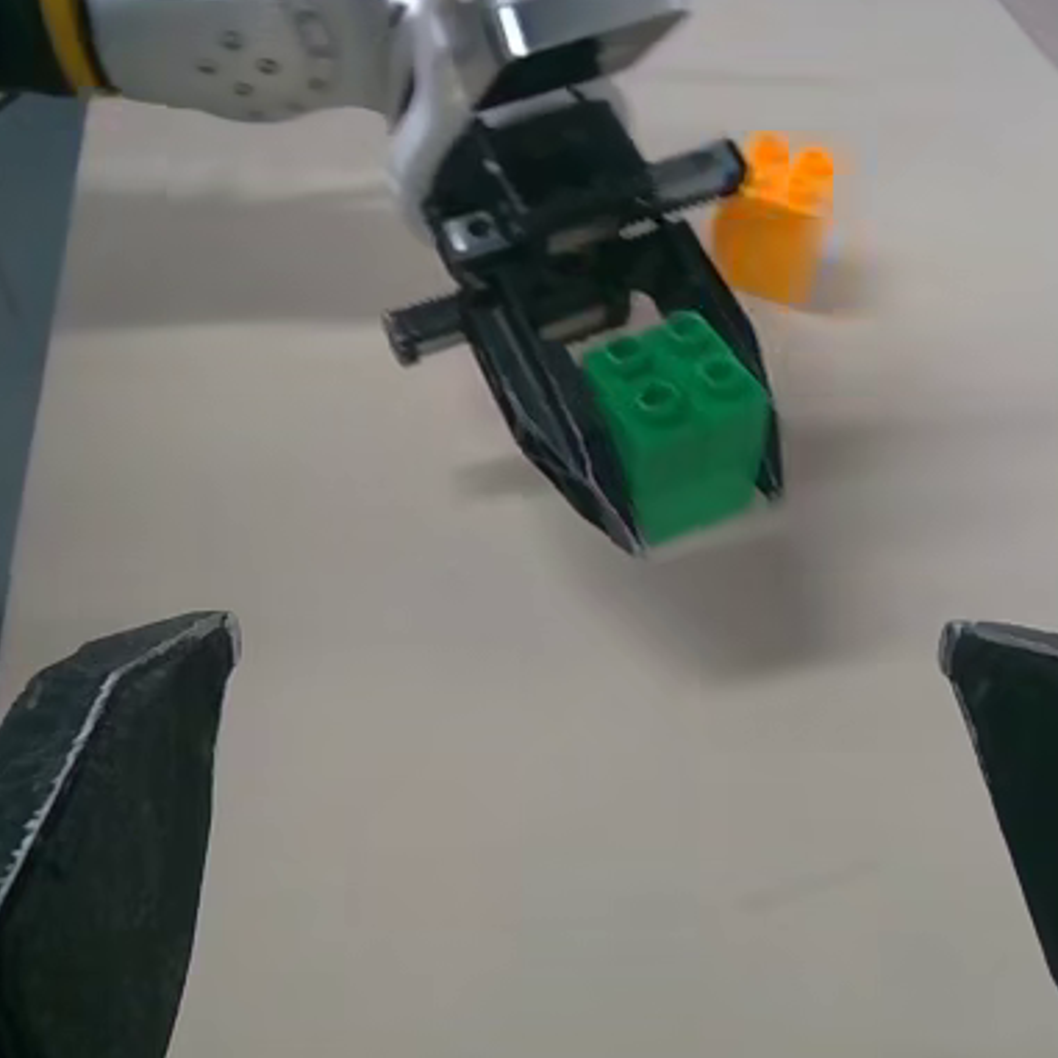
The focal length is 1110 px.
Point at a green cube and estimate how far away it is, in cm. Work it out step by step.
Position in the image: (684, 406)
Edges: (657, 329), (722, 518)
Size in pixels = √((722 − 657)² + (518 − 329)²) = 200 px
Physical size ≈ 4.7 cm
Distance from the camera = focal length × physical size / size in pixels = 1110 × 4.7 / 200 = 26.1 cm
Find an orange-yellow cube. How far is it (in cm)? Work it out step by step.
Position in the image: (773, 223)
Edges: (752, 292), (793, 151)
Size in pixels = √((793 − 752)² + (292 − 151)²) = 147 px
Physical size ≈ 4.3 cm
Distance from the camera = focal length × physical size / size in pixels = 1110 × 4.3 / 147 = 32.5 cm
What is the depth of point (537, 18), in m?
0.225
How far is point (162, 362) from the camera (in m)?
0.336
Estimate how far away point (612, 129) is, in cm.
26.9
